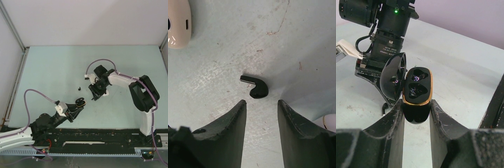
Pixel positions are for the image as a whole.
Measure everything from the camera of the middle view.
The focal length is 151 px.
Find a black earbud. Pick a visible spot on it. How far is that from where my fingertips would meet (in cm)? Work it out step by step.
Where the fingertips would meet: pixel (261, 102), depth ≈ 14.9 cm
Black earbud: pixel (255, 88), depth ≈ 14.5 cm
Forward = object depth - fingertip depth = 14.5 - 14.9 = -0.4 cm
Right of the fingertips ≈ -0.6 cm
Down from the fingertips ≈ -1.4 cm
Distance = √(forward² + right² + down²) = √((-0.4)² + (-0.6)² + (-1.4)²) = 1.6 cm
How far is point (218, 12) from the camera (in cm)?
12.8
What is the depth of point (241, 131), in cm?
11.5
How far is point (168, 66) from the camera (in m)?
0.183
